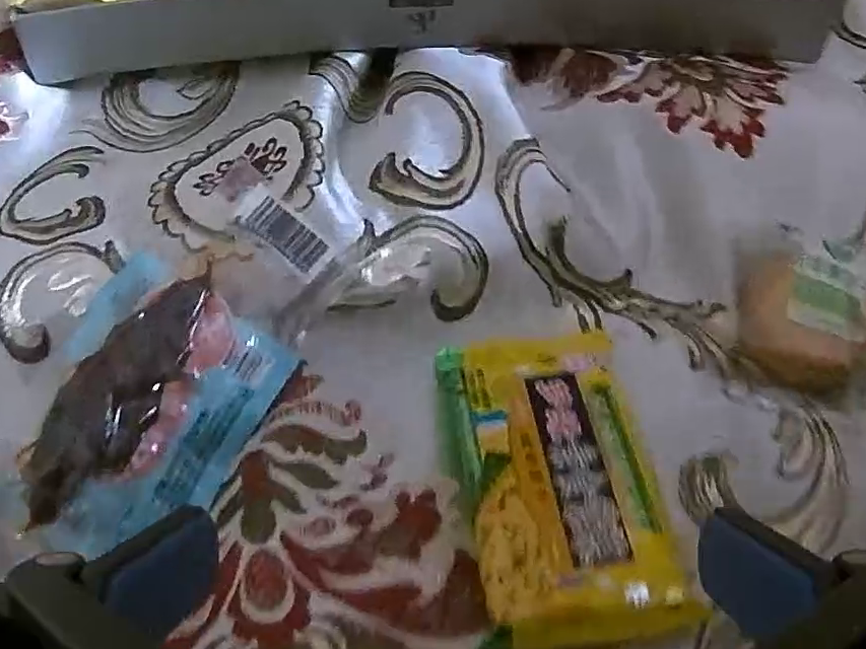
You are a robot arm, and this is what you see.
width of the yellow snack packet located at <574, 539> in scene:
0.052 m.
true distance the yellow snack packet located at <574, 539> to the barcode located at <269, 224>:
0.127 m.
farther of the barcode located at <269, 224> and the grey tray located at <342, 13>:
The grey tray.
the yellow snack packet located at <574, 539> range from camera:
0.184 m.
